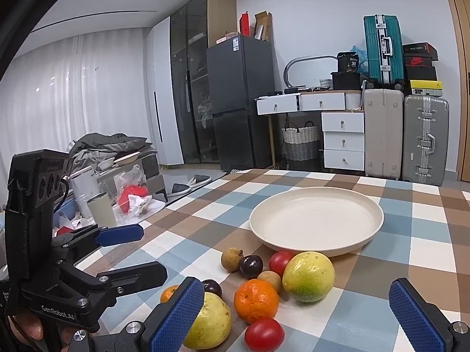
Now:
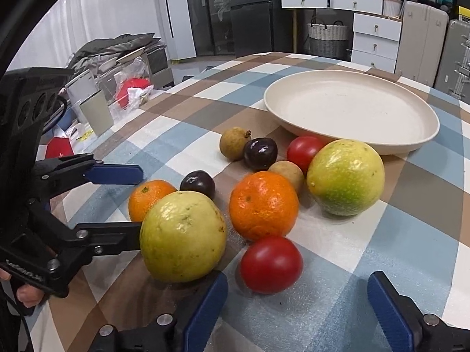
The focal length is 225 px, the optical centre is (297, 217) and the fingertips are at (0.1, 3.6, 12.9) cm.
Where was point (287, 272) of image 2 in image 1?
[275, 339]
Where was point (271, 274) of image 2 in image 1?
[265, 341]
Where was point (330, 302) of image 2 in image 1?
out of view
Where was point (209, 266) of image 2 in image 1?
[221, 336]
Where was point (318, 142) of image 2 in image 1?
[289, 256]
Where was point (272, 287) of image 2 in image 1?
[266, 349]
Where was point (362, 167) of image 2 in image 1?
[314, 270]
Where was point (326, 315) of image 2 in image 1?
out of view
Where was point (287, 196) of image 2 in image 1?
[270, 293]
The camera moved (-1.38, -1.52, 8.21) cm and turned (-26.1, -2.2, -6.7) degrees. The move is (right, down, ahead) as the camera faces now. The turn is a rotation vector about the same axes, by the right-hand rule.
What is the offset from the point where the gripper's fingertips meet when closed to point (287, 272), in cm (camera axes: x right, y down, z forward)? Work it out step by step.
In image 1: (275, 339)
Lens distortion: too large to triangulate
Depth by eye ≈ 11.7 cm
Right of the camera = (x - centre x) * depth / focal length = (287 - 297) * 11.7 / 225 = -0.5 cm
Down from the camera = (y - centre y) * depth / focal length = (272 - 217) * 11.7 / 225 = 2.9 cm
From the fingertips = (right, down, depth) - fingertips = (-0.5, 2.9, 11.7) - (0.1, 3.6, 12.9) = (-0.6, -0.7, -1.2) cm
Between the fingers? maybe
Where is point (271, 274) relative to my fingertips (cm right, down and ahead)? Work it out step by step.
In image 1: (265, 341)
Lens distortion: too large to triangulate
Depth by eye ≈ 11.4 cm
Right of the camera = (x - centre x) * depth / focal length = (271 - 297) * 11.4 / 225 = -1.3 cm
Down from the camera = (y - centre y) * depth / focal length = (274 - 217) * 11.4 / 225 = 2.9 cm
From the fingertips = (right, down, depth) - fingertips = (-1.3, 2.9, 11.4) - (0.1, 3.6, 12.9) = (-1.4, -0.7, -1.5) cm
Between the fingers? maybe
